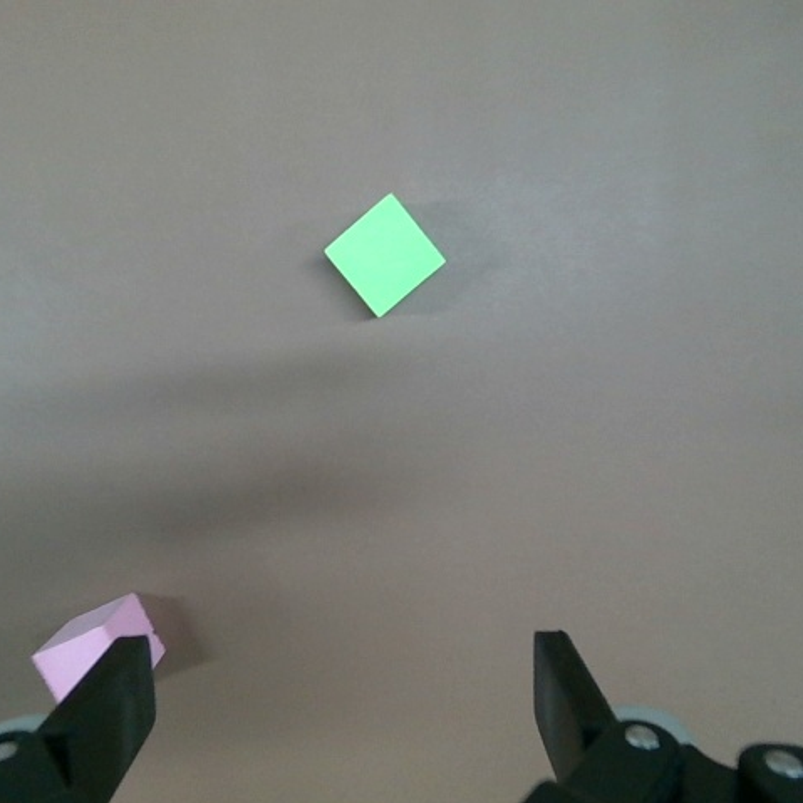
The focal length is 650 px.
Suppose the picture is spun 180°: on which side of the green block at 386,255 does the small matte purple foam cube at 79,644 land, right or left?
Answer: Right.
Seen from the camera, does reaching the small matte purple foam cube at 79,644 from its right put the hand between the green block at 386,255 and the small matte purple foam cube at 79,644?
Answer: Yes.
